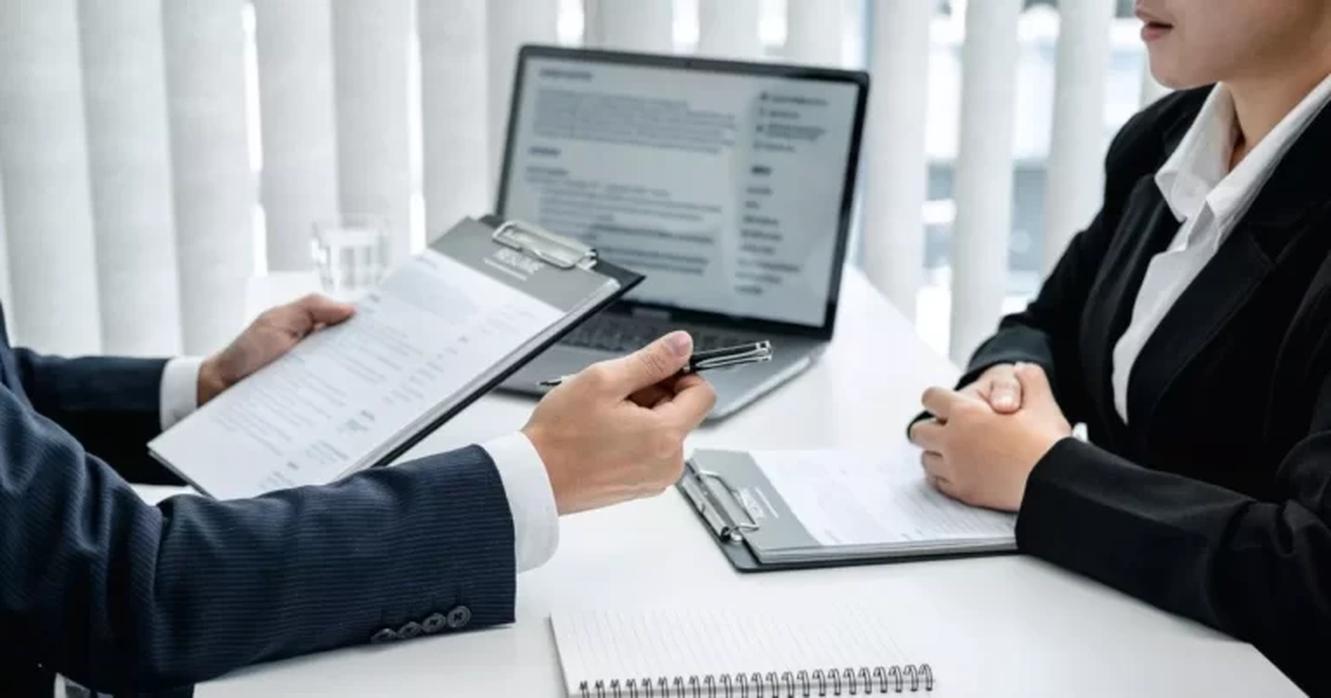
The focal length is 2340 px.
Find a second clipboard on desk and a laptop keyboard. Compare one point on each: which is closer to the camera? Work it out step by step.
Second clipboard on desk: at (832, 510), depth ≈ 156.6 cm
Laptop keyboard: at (640, 335), depth ≈ 199.8 cm
Comparison: 156.6 < 199.8
Closer: second clipboard on desk
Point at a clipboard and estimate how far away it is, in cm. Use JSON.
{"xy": [389, 409], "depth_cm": 160.7}
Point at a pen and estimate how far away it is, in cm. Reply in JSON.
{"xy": [706, 361], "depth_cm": 151.5}
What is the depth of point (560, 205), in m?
2.074
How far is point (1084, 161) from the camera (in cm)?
254.1
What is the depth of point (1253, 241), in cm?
160.9
